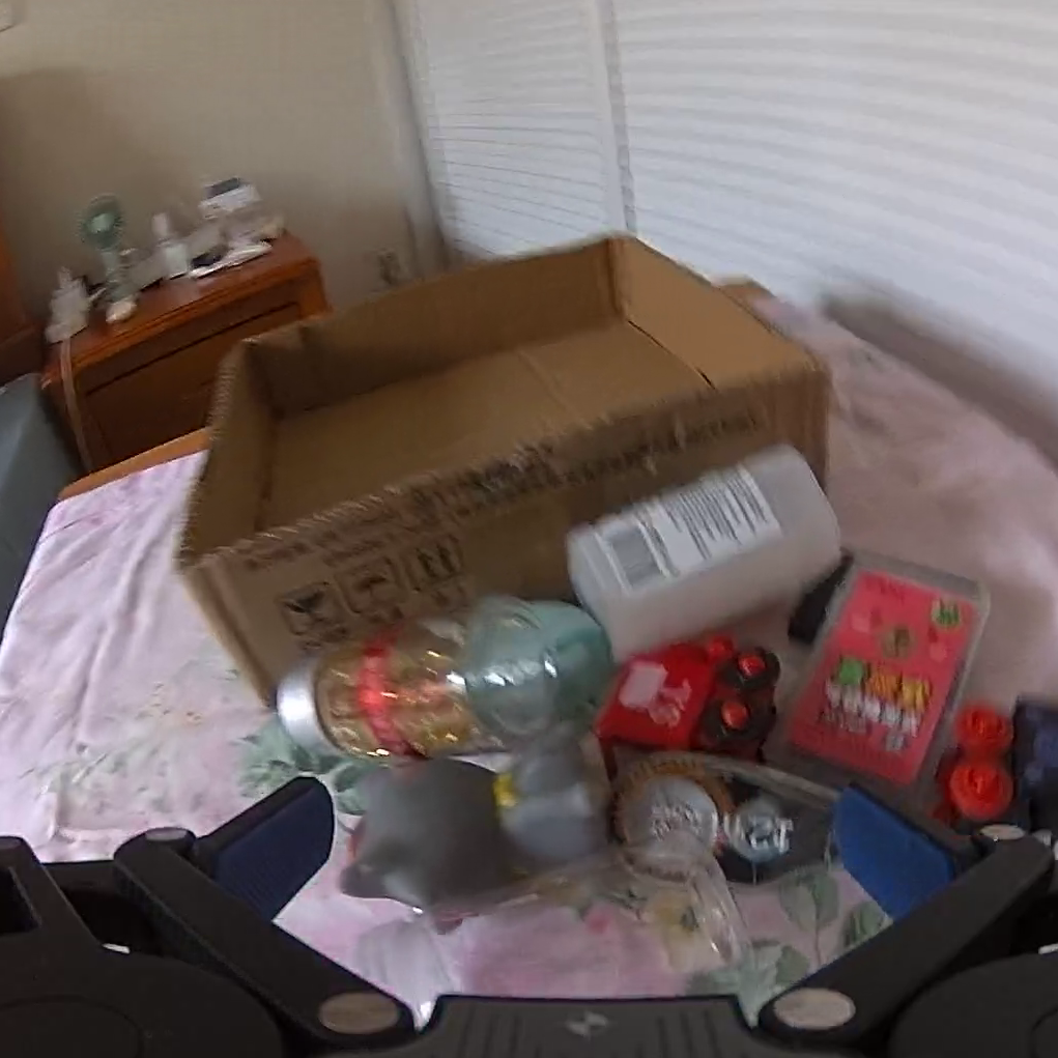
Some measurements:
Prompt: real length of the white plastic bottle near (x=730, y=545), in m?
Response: Best guess, 0.088 metres.

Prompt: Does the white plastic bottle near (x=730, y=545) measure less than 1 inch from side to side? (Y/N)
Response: N

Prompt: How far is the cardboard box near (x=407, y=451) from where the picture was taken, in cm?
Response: Somewhere near 40.6 centimetres.

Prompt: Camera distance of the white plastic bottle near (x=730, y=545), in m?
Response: Roughly 0.243 metres.

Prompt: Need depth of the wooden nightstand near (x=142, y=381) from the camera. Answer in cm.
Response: It's about 102.5 centimetres away.

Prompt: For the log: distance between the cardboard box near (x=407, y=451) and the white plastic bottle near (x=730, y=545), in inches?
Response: About 8.9 inches.

